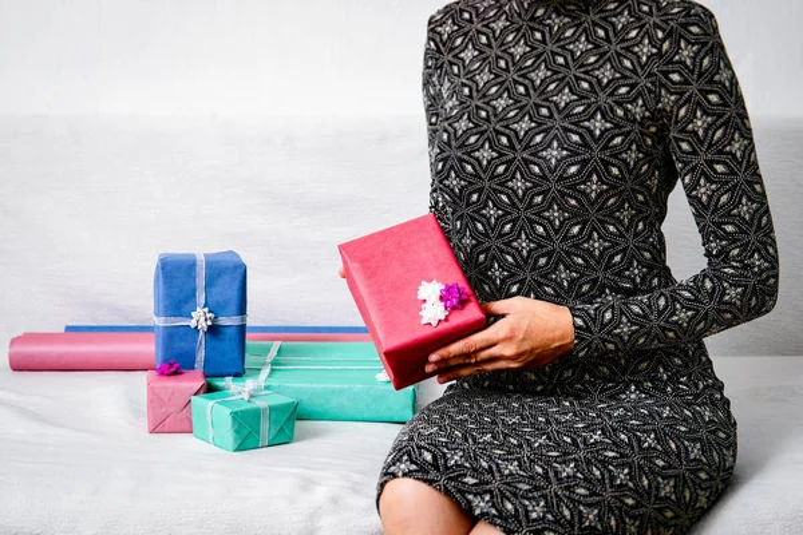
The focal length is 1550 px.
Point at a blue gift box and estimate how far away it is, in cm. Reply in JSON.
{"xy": [201, 312], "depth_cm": 199.2}
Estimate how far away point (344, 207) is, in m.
2.32
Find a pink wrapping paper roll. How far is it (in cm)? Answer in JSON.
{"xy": [113, 349], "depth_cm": 217.1}
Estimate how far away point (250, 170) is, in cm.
232.5
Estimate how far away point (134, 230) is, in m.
2.35
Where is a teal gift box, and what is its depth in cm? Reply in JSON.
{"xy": [325, 381], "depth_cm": 196.4}
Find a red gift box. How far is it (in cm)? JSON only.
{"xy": [398, 297], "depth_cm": 158.9}
